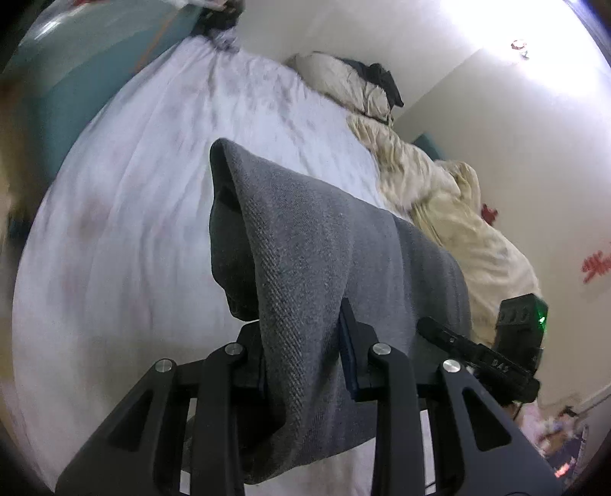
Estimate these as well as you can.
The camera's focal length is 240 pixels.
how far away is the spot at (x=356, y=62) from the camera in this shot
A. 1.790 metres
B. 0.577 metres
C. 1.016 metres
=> C
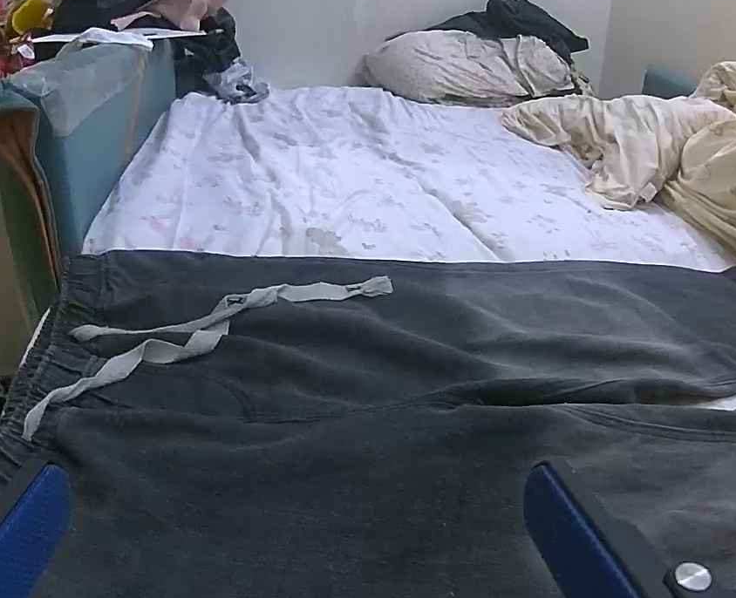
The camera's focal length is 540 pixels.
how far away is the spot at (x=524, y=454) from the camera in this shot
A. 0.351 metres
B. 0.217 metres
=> A
